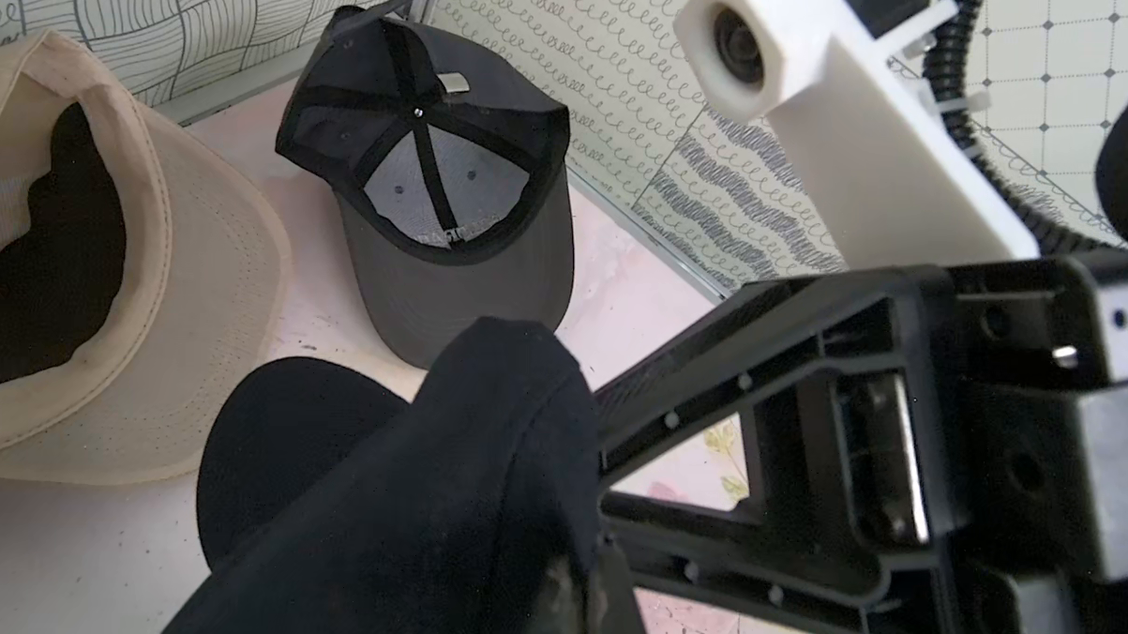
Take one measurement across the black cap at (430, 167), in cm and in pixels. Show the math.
True span ≈ 18.4 cm
Edges: (340, 206), (566, 109)
Span in the image = √((566 - 340)² + (206 - 109)²) = 246 px
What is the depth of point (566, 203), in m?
0.50
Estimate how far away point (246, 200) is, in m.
0.39
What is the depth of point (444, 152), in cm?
57.0
